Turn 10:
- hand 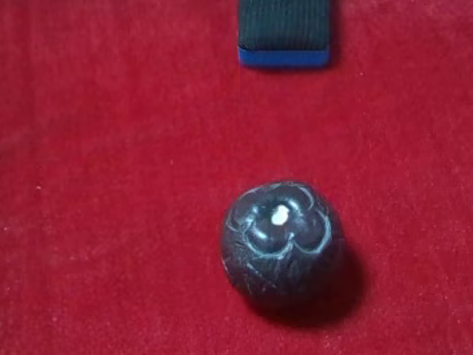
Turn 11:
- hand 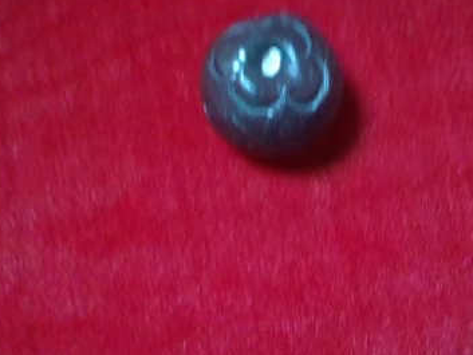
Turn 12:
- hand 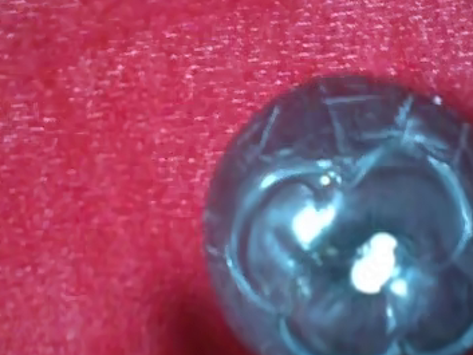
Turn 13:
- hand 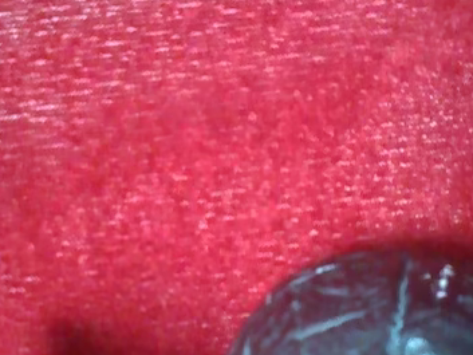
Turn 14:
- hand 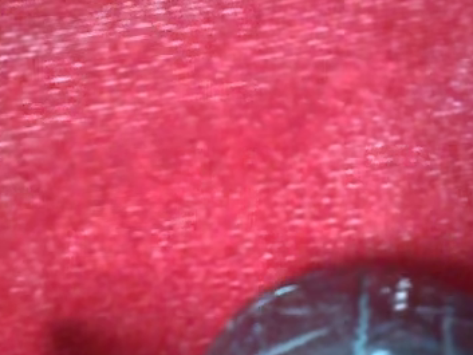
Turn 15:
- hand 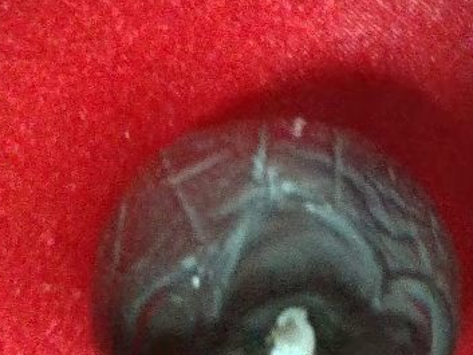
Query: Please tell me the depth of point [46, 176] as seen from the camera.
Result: 5.9 inches
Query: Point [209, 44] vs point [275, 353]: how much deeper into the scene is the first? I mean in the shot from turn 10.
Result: 4.5 inches
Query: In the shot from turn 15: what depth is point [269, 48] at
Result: 5.9 inches
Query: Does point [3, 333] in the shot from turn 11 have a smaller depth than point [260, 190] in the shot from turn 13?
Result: no
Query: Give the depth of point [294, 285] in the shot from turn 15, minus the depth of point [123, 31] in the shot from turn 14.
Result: -1.4 inches
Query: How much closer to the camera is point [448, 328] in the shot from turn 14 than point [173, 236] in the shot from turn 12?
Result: 3.1 inches
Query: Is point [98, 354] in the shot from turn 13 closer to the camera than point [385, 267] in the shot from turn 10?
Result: yes
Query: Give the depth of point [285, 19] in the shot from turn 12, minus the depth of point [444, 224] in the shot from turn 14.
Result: 1.2 inches
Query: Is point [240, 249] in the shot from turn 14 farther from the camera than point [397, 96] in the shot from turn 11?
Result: no
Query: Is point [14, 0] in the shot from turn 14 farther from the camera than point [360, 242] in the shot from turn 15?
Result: yes
